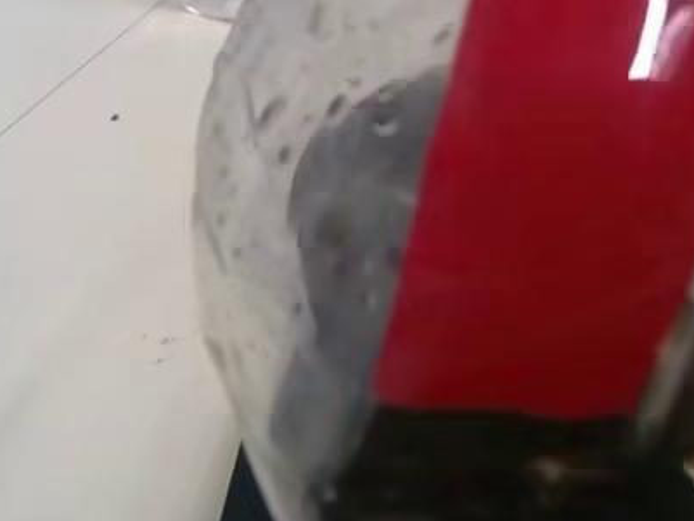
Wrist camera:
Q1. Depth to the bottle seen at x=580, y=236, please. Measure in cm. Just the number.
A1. 10.4

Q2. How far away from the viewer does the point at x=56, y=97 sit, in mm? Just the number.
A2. 250

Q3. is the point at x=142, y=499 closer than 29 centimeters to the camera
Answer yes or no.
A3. yes

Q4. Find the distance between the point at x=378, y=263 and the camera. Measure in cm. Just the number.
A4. 11.2

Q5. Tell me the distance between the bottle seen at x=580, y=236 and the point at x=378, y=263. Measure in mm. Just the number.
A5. 32

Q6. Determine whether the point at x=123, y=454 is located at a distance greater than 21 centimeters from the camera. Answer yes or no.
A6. no

